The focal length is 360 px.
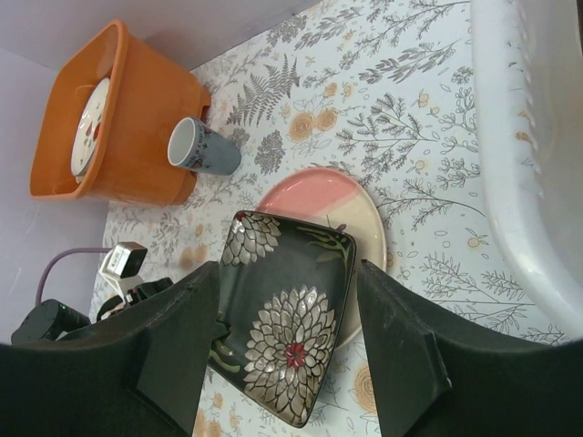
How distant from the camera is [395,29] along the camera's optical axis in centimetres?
39.1

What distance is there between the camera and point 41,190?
27.86 inches

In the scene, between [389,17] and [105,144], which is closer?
[389,17]

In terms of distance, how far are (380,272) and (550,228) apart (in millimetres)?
85

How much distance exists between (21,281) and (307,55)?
29.30 inches

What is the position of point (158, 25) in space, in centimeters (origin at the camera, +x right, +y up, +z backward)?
(-22.6, 33.4, -60.0)

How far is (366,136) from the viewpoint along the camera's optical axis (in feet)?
1.281

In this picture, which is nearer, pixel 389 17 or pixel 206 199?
pixel 389 17

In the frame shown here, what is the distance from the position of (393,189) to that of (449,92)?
10.5cm

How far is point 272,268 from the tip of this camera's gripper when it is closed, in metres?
0.274

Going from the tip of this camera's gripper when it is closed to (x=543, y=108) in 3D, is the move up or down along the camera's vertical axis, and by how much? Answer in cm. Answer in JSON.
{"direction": "up", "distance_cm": 7.6}

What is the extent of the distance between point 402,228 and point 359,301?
0.217 metres

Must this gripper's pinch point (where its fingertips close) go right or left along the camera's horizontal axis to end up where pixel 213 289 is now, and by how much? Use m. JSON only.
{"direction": "left", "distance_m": 0.028}

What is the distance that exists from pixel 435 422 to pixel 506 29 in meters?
0.180

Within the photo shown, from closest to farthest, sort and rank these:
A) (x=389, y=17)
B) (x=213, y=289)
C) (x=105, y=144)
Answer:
(x=213, y=289), (x=389, y=17), (x=105, y=144)

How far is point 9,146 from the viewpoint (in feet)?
2.419

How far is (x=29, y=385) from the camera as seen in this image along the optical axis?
0.046 m

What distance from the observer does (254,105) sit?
53.8 cm

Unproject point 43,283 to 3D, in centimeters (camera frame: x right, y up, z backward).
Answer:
(-51.5, -12.7, -73.3)

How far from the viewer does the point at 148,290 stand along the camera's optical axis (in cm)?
44.0

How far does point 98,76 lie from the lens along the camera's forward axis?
718 millimetres

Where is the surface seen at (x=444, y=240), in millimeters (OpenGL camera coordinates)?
(135, -16, -315)

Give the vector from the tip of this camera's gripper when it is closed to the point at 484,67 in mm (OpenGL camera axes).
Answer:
(94, 93, -21)

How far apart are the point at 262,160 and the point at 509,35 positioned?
362 mm

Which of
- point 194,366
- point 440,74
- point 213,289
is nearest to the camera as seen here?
point 194,366

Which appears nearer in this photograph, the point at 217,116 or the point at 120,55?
the point at 120,55

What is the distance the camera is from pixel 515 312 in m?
0.269
